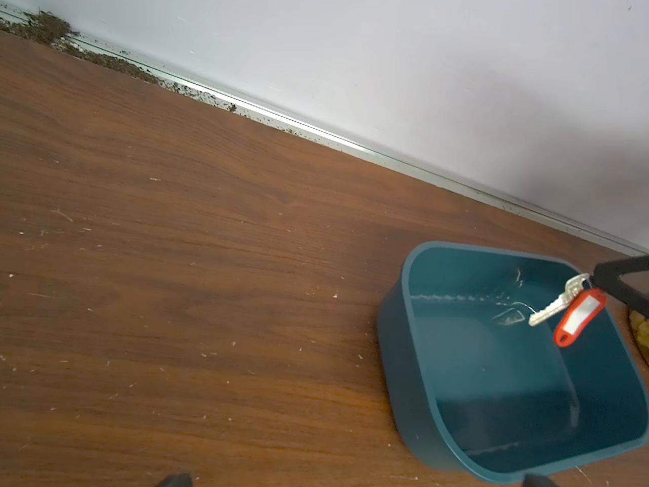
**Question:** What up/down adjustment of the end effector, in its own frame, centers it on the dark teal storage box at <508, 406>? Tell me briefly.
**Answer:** Go 5.7 in down.

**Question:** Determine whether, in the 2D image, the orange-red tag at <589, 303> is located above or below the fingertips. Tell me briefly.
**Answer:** In the 2D image, the orange-red tag at <589, 303> is above the fingertips.

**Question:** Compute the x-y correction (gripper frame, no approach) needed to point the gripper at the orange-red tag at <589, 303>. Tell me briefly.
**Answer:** Move 6.9 in right and 1.3 in down.

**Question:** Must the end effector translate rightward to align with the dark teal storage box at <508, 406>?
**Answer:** Yes

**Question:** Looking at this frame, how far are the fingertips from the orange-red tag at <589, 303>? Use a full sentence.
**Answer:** Measured from the fingertips, the orange-red tag at <589, 303> is 9.3 in away.

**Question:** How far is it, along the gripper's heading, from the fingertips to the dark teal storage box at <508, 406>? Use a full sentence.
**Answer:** For the fingertips to be even with the dark teal storage box at <508, 406>, the arm must advance 6.7 in.

